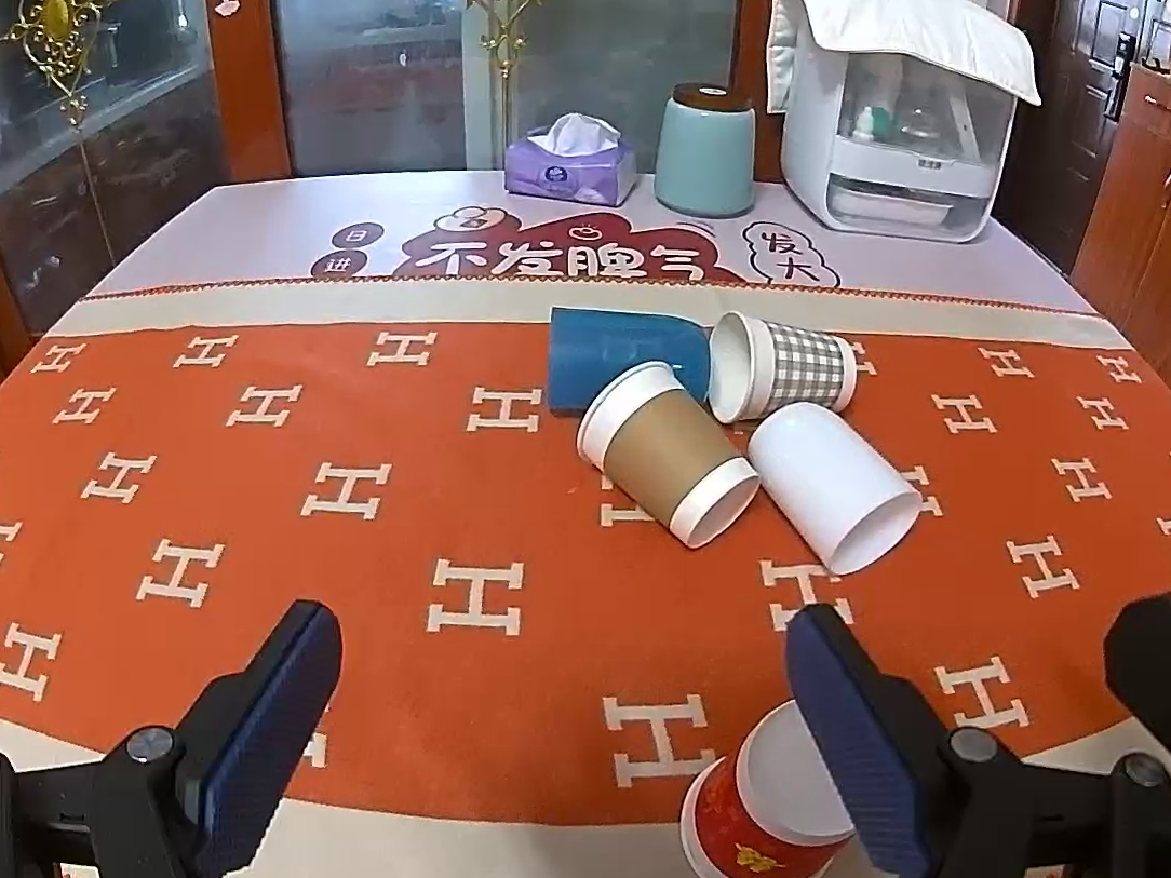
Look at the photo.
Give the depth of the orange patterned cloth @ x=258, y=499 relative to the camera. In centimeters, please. 39.2 centimeters
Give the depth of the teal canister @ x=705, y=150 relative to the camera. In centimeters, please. 69.7 centimeters
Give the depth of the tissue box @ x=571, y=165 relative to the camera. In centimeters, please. 74.2 centimeters
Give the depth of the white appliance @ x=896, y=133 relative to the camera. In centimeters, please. 66.1 centimeters
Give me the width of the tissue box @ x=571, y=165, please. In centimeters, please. 15.4 centimeters
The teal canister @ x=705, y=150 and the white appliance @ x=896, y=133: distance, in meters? 0.235 meters
